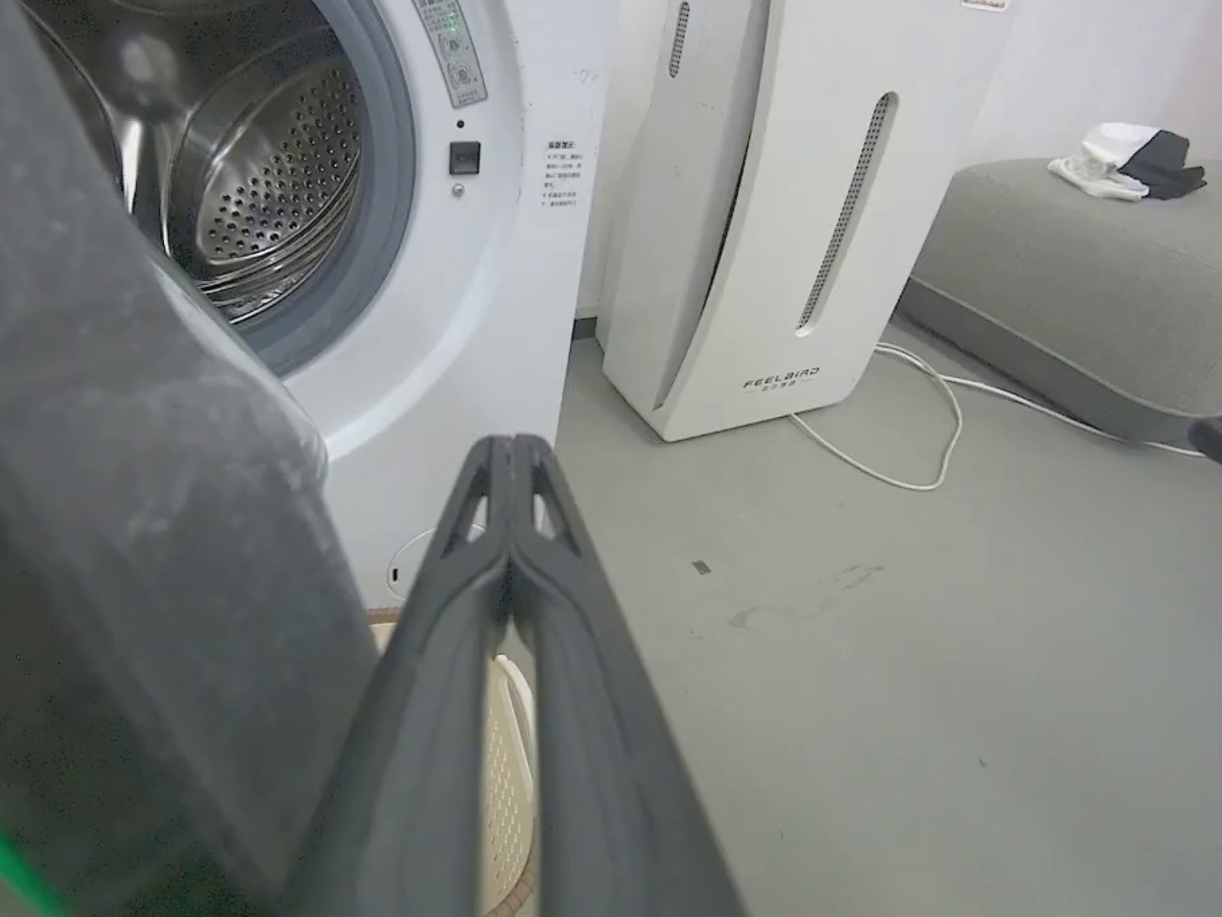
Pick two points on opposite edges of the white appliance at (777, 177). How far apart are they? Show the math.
Physical size ≈ 41.0 cm
Opposite edges: (636, 145), (933, 214)
Size in the image = √((933 - 636)² + (214 - 145)²) = 305 px
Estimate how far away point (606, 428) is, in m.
1.022
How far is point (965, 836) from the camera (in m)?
0.569
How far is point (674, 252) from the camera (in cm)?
87.1
